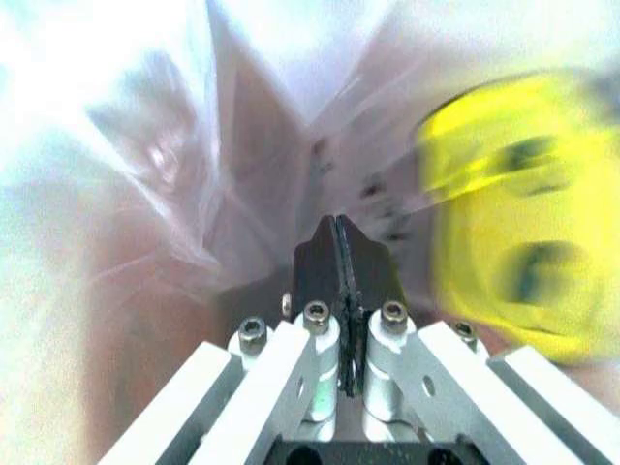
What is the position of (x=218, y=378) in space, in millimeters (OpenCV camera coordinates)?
(-21, 26, 74)

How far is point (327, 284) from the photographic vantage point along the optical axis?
104 millimetres

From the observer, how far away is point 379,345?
8.7 cm

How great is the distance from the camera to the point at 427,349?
7.2 cm

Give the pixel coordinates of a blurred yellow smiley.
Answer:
(513, 241)

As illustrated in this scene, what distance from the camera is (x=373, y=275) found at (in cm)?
10.8

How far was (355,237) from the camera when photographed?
125mm

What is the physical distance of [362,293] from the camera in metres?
0.100

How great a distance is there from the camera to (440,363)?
6.8cm

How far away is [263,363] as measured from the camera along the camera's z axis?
2.82 inches
